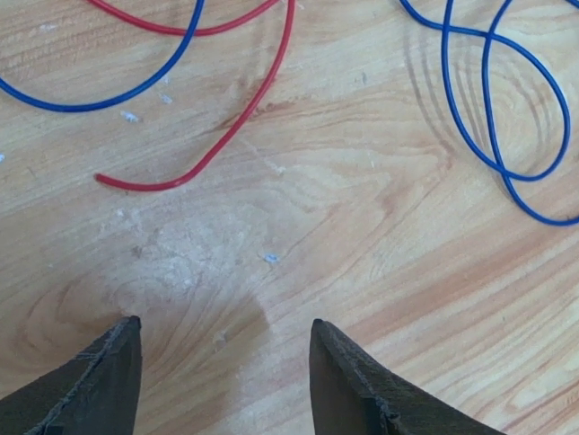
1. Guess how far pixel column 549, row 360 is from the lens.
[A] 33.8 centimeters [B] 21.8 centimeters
[B]
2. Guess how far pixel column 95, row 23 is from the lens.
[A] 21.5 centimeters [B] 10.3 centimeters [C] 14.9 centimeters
[C]
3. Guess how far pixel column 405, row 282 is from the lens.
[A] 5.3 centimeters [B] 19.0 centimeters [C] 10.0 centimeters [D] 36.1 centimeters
[B]
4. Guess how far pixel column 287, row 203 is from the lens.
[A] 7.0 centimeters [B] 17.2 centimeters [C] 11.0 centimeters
[B]
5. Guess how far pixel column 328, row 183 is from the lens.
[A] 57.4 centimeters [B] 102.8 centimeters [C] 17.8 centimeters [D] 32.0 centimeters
[C]
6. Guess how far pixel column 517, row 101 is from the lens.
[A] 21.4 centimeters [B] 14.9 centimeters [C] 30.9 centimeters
[A]
